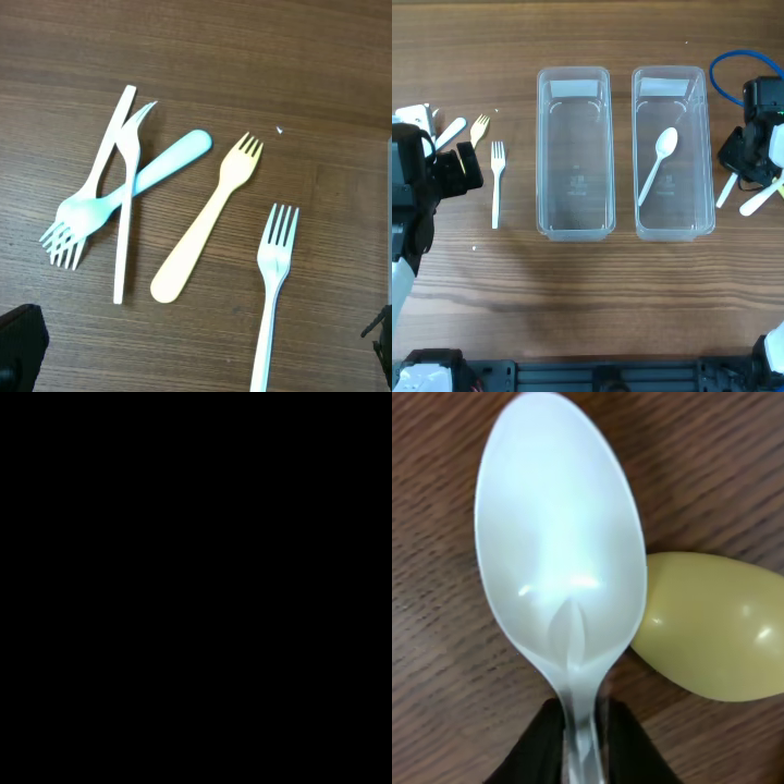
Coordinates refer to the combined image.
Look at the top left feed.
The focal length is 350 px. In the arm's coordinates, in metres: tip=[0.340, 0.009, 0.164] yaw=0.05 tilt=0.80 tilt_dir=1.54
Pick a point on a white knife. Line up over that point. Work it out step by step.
White knife: at (122, 256)
Spot straight below the gripper: (194, 323)
Gap right in the image ≈ -0.055 m
Gap up in the image ≈ 0.047 m
Image right, in the arm's axes = (cos(yaw), sin(yaw)) = (cos(0.05), sin(0.05)) = (0.999, 0.050)
Image up, in the arm's axes = (-sin(yaw), cos(yaw)) = (-0.050, 0.999)
Move = gap right × image right + gap up × image up = -0.055 × (0.999, 0.050) + 0.047 × (-0.050, 0.999) = (-0.057, 0.044) m
New position = tip + move = (0.340, 0.009) + (-0.057, 0.044) = (0.283, 0.053) m
Distance to move = √((-0.057)² + 0.044²) = 0.072 m
Lined up to begin with (within 0.02 m)? 0.072 ≥ 0.02, so no
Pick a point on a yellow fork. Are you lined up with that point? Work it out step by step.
Yellow fork: at (209, 228)
Spot straight below the gripper: (194, 323)
Gap right in the image ≈ 0.011 m
Gap up in the image ≈ 0.072 m
Image right, in the arm's axes = (cos(yaw), sin(yaw)) = (cos(0.05), sin(0.05)) = (0.999, 0.050)
Image up, in the arm's axes = (-sin(yaw), cos(yaw)) = (-0.050, 0.999)
Move = gap right × image right + gap up × image up = 0.011 × (0.999, 0.050) + 0.072 × (-0.050, 0.999) = (0.007, 0.072) m
New position = tip + move = (0.340, 0.009) + (0.007, 0.072) = (0.347, 0.081) m
Distance to move = √(0.007² + 0.072²) = 0.072 m
Lined up (within 0.02 m)? 0.072 ≥ 0.02, so no
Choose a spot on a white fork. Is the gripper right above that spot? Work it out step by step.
White fork: at (271, 285)
Spot straight below the gripper: (194, 323)
Gap right in the image ≈ 0.059 m
Gap up in the image ≈ 0.028 m
Image right, in the arm's axes = (cos(yaw), sin(yaw)) = (cos(0.05), sin(0.05)) = (0.999, 0.050)
Image up, in the arm's axes = (-sin(yaw), cos(yaw)) = (-0.050, 0.999)
Move = gap right × image right + gap up × image up = 0.059 × (0.999, 0.050) + 0.028 × (-0.050, 0.999) = (0.058, 0.031) m
New position = tip + move = (0.340, 0.009) + (0.058, 0.031) = (0.398, 0.040) m
Distance to move = √(0.058² + 0.031²) = 0.066 m
Lined up (within 0.02 m)? 0.066 ≥ 0.02, so no
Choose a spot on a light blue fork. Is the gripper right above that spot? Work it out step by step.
Light blue fork: at (171, 158)
Spot straight below the gripper: (194, 323)
Gap right in the image ≈ -0.022 m
Gap up in the image ≈ 0.128 m
Image right, in the arm's axes = (cos(yaw), sin(yaw)) = (cos(0.05), sin(0.05)) = (0.999, 0.050)
Image up, in the arm's axes = (-sin(yaw), cos(yaw)) = (-0.050, 0.999)
Move = gap right × image right + gap up × image up = -0.022 × (0.999, 0.050) + 0.128 × (-0.050, 0.999) = (-0.028, 0.127) m
New position = tip + move = (0.340, 0.009) + (-0.028, 0.127) = (0.312, 0.136) m
Distance to move = √((-0.028)² + 0.127²) = 0.130 m
Lined up (within 0.02 m)? 0.130 ≥ 0.02, so no
